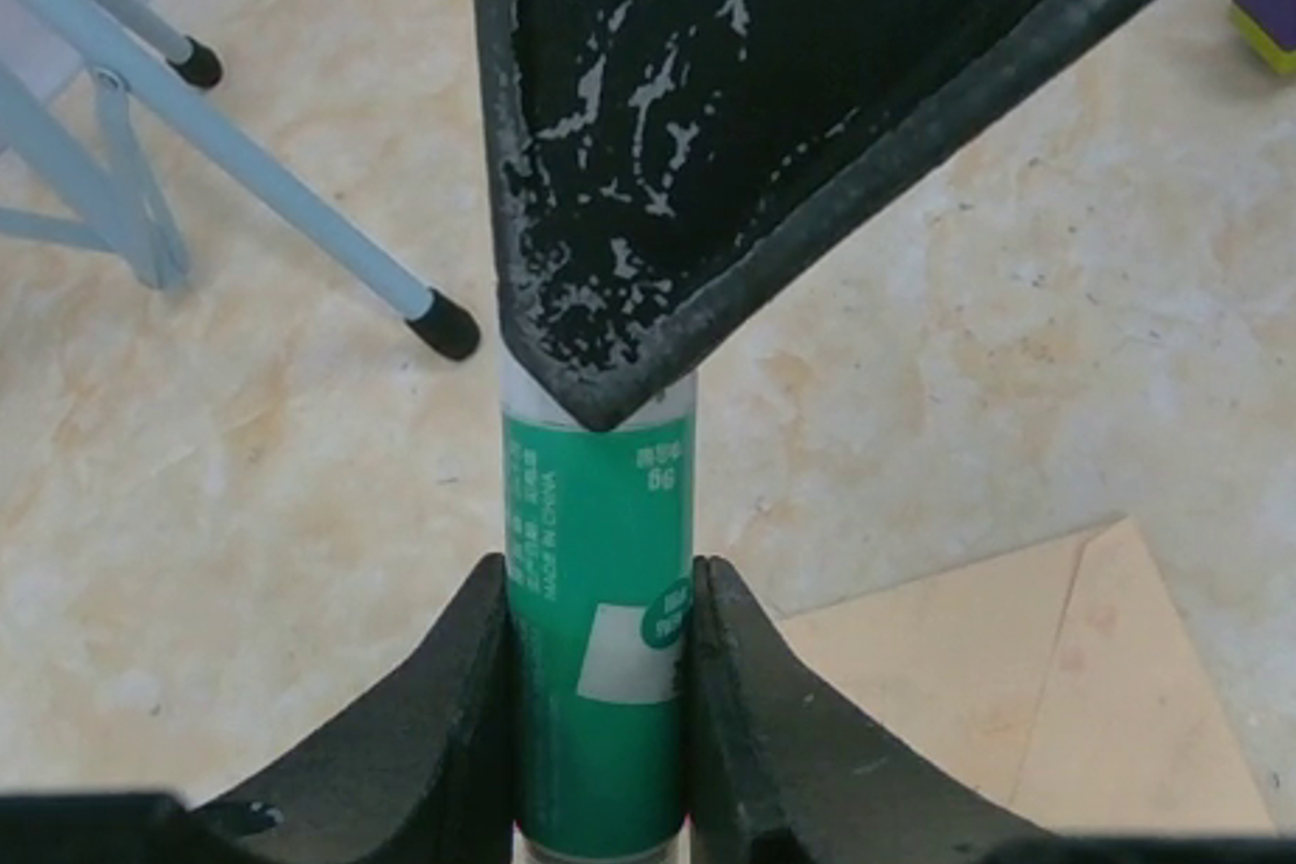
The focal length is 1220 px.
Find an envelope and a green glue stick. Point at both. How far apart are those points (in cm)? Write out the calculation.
Envelope: at (1022, 663), depth ≈ 34.5 cm
Green glue stick: at (601, 486), depth ≈ 11.2 cm
Difference in the image plane ≈ 13.4 cm
Depth difference = 34.5 - 11.2 = 23.3 cm
Distance = sqrt(difference in the image plane^2 + depth difference^2) = sqrt(13.4^2 + 23.3^2) = 26.9 cm
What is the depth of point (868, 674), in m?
0.357
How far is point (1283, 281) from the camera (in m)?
0.381
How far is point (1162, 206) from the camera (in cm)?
40.7
